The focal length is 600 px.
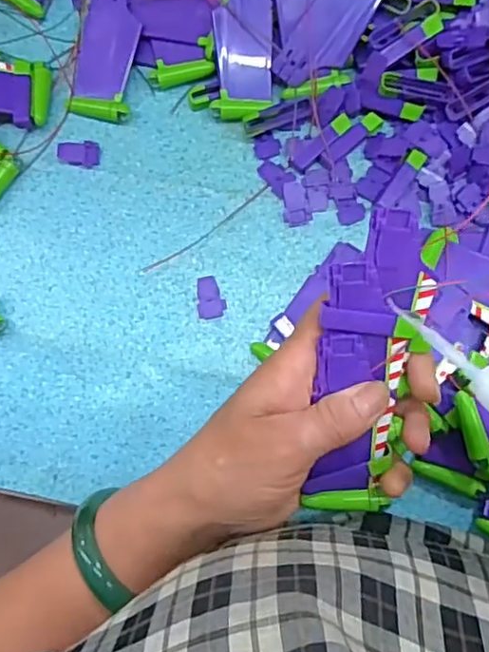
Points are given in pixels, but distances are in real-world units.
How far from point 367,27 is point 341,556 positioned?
304mm

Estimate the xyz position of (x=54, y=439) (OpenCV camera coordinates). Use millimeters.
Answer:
(-118, 70, 371)

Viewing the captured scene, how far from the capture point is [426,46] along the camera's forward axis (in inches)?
13.92

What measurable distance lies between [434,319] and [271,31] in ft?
0.671

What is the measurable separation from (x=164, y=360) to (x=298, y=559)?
0.168m

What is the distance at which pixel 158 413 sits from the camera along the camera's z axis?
0.369 meters

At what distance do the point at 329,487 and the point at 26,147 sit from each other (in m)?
0.288

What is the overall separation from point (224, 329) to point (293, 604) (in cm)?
19.4

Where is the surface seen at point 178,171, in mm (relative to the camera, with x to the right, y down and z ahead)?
(-43, -100, 386)

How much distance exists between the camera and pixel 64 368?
1.233 ft

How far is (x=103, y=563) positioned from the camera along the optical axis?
0.946 feet

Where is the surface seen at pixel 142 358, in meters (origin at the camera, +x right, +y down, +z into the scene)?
(-0.064, 0.020, 0.373)

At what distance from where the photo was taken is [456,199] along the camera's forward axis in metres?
0.370

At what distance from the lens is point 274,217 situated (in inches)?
14.96

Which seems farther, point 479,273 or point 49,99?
point 49,99

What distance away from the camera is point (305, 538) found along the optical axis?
0.849ft

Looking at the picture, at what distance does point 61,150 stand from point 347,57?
191 mm

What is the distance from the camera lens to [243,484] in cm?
25.2

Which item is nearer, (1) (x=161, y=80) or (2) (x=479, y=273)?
(2) (x=479, y=273)

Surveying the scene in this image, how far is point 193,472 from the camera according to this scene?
0.269 m
